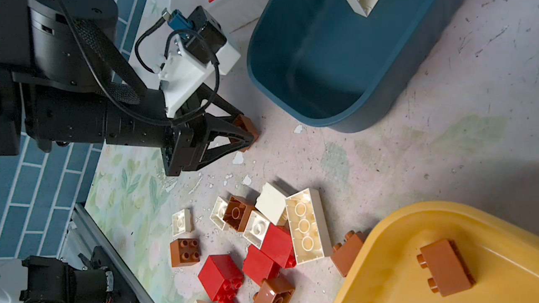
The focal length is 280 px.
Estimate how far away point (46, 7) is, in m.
0.18
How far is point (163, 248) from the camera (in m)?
0.45
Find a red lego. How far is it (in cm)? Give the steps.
Location: (221, 276)
Edges: (206, 259), (234, 296)
Span in pixels = √((234 - 206)² + (296 - 259)²) = 46 px
Actual span ≈ 5.3 cm
Depth = focal length × actual span / span in pixels = 280 × 5.3 / 46 = 32.3 cm
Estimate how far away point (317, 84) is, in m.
0.32
